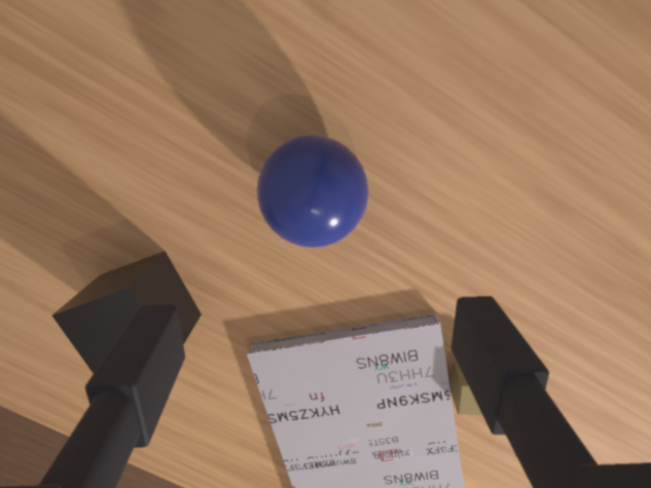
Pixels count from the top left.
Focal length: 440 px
Need depth of the book seen at (362, 407) from the camera. 12.2 inches
Need depth of the cube seen at (118, 303) from the camera. 9.5 inches
Need depth of the ball seen at (313, 191) from the camera. 8.0 inches
